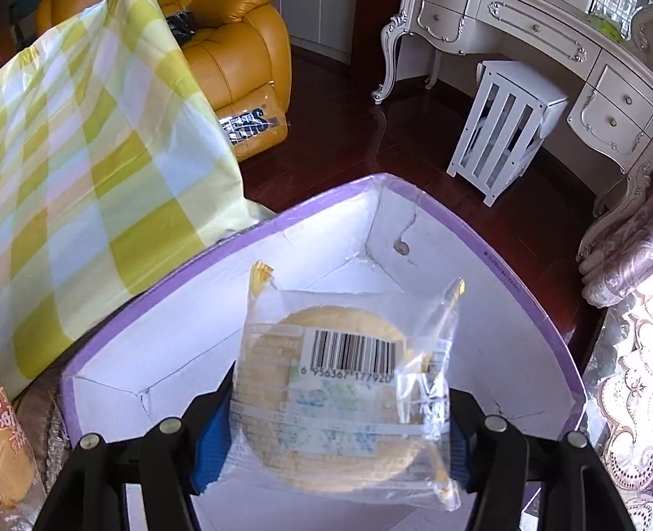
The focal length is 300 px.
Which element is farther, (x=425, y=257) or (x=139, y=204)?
(x=425, y=257)

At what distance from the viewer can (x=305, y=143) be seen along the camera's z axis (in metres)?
1.152

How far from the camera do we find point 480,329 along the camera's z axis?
23.4 cm

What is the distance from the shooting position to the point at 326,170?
3.507 feet

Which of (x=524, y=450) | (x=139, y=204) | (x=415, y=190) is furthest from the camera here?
(x=415, y=190)

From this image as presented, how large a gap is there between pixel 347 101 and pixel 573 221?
4.035ft

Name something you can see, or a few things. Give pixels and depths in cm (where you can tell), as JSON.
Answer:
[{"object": "yellow leather armchair", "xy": [236, 50], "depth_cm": 74.8}, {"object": "round pale-yellow cake", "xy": [345, 399], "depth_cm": 7.9}, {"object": "white ornate dressing table", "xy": [554, 41]}]

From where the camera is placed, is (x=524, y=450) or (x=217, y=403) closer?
(x=524, y=450)

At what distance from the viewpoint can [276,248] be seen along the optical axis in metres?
0.226

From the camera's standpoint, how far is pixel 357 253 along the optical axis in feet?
1.041

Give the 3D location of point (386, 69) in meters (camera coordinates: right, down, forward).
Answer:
(0.270, -0.925, 1.182)

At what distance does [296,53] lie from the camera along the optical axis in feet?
5.724

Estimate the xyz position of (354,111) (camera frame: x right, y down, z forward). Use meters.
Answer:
(0.130, -0.738, 1.303)

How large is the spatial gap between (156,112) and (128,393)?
24.8cm

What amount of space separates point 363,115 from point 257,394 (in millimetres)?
1428

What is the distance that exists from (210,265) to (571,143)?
162.4 centimetres

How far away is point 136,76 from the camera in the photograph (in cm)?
19.4

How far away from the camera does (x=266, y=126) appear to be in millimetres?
934
